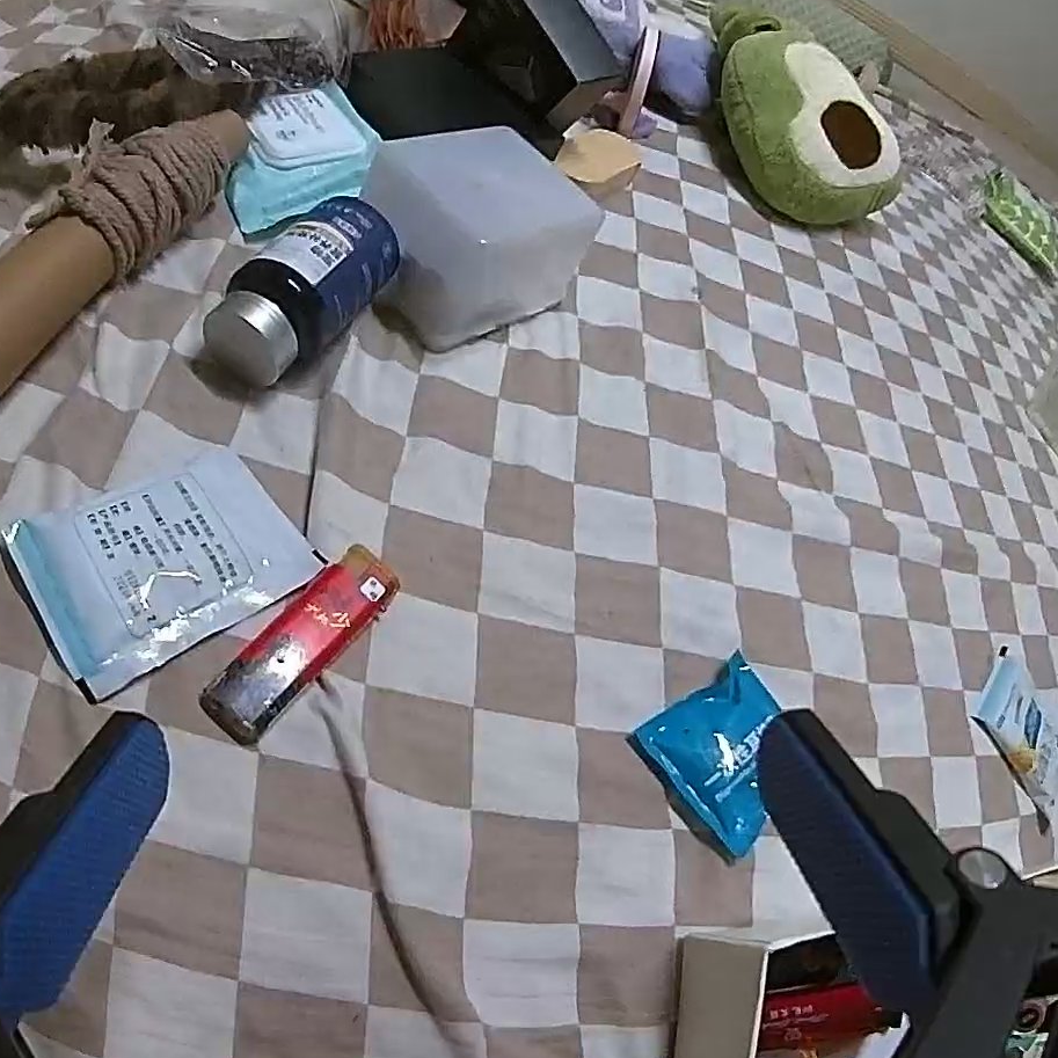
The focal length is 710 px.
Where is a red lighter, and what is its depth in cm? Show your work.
Location: (303, 648)
Endpoints: (274, 618), (326, 669)
Apparent size = sqrt((326 - 274)**2 + (669 - 618)**2) = 73 px
True size ~ 2.4 cm
Depth = focal length * true size / apparent size = 710 * 2.4 / 73 = 23.3 cm
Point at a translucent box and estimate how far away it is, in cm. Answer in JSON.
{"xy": [488, 231], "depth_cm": 29.4}
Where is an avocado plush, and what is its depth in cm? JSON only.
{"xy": [801, 115], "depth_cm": 44.2}
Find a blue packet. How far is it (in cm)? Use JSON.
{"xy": [720, 752], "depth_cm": 25.0}
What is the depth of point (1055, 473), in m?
0.459
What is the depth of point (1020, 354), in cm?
54.0
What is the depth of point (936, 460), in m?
0.403
